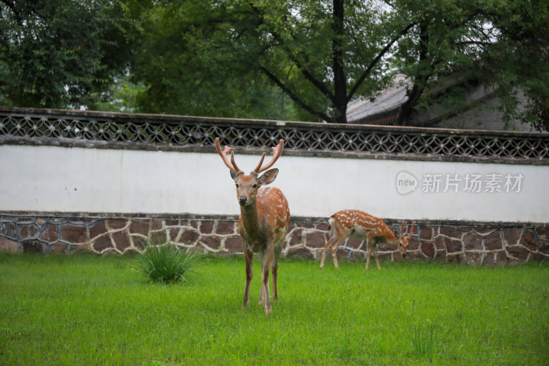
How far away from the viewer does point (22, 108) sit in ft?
35.5

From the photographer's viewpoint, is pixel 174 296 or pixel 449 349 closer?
pixel 449 349

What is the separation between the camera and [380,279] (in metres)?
9.44

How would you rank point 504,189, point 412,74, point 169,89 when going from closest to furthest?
point 504,189, point 412,74, point 169,89

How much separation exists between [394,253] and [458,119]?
244 inches

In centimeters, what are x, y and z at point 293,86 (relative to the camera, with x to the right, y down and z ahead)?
(62, -318, 1845)

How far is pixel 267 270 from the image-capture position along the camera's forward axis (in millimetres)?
6680

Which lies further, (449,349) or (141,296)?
(141,296)

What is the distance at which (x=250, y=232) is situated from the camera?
6.66m

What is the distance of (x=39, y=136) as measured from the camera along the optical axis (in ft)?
36.3

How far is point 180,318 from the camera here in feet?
20.0

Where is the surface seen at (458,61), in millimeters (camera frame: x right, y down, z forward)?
(4643, -3061, 14070)

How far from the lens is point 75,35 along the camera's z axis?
45.2 ft

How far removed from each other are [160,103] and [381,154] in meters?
9.82

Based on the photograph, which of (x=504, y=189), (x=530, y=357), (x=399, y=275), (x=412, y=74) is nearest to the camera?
(x=530, y=357)

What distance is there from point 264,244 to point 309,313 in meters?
0.99

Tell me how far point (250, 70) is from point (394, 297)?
10656mm

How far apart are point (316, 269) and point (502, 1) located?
26.7 feet

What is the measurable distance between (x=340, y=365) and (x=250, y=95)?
13563 millimetres

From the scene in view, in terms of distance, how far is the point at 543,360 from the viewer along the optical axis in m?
4.73

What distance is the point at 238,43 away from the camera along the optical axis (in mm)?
16156

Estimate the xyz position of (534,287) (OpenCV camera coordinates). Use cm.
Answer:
(407, 163, 873)

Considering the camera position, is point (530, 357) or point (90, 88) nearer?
point (530, 357)
